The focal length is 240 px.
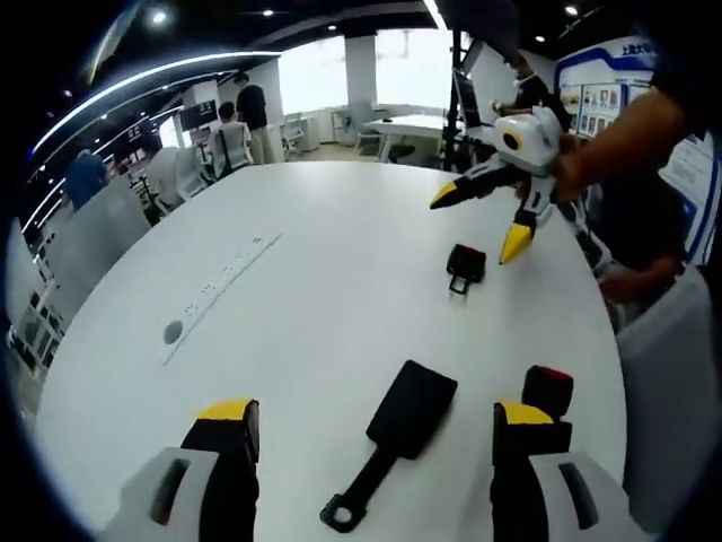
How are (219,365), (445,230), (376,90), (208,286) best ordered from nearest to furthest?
(219,365), (208,286), (445,230), (376,90)

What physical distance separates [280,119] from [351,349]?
512.7 cm

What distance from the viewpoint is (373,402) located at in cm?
19.2

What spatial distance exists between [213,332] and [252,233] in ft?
0.739

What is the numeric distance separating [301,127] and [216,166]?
2135 mm

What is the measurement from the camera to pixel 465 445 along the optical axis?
0.157 m

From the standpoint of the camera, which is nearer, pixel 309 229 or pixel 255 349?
pixel 255 349

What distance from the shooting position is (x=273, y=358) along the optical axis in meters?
0.224

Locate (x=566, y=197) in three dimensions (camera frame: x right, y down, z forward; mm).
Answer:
(257, -121, 218)

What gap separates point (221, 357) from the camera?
0.726 feet

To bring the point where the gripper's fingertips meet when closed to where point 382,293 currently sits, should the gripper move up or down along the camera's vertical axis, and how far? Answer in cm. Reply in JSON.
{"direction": "up", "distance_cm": 5.4}

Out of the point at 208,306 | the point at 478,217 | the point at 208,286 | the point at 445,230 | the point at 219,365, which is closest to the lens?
the point at 219,365

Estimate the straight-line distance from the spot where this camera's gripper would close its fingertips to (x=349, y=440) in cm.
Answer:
8.7

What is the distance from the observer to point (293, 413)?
18.4 cm

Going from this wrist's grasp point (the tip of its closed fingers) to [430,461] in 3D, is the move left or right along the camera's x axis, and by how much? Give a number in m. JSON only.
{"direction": "right", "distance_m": 0.044}

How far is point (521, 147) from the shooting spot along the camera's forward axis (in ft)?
0.645

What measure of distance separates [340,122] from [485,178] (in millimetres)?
4212

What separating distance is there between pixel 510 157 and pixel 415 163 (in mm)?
2222

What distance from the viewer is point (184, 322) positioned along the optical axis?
25.6 centimetres

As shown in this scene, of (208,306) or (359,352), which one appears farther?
(208,306)

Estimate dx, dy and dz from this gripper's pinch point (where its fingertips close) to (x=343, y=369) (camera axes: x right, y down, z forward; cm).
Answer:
(-3.0, 1.8, 10.0)

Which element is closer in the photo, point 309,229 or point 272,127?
point 309,229

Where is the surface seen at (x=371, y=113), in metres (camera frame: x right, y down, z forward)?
(-0.002, -1.790, 1.951)

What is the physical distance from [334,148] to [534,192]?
13.354 ft

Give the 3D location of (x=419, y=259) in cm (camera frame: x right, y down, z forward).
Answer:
(6.6, -4.2, 32.6)

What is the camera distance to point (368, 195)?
48.4cm

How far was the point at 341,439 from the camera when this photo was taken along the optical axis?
168mm
